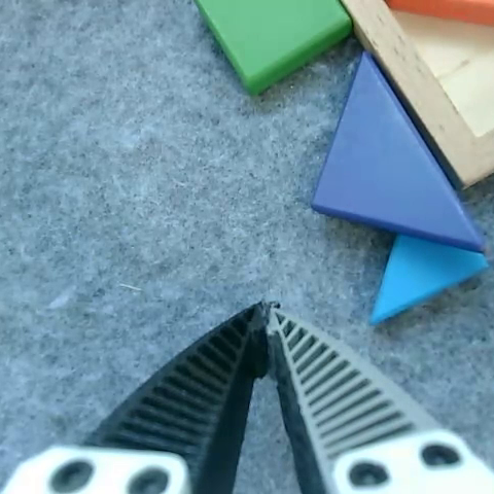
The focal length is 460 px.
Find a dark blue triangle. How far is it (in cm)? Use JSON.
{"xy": [382, 179], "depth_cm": 12.1}
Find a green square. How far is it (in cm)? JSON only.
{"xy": [268, 38], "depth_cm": 13.4}
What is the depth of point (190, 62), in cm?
14.7
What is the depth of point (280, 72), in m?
0.136
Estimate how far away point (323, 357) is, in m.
0.102
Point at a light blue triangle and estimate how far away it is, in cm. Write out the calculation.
Location: (423, 267)
Opposite edges: (400, 235), (430, 295)
Span in the image = sqrt((430 - 400)^2 + (295 - 235)^2) = 67 px
Physical span ≈ 1.7 cm
Distance from the camera = focal length * physical span / span in the image = 460 * 1.7 / 67 = 11.7 cm
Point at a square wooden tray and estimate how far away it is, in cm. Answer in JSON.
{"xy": [492, 92], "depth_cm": 12.9}
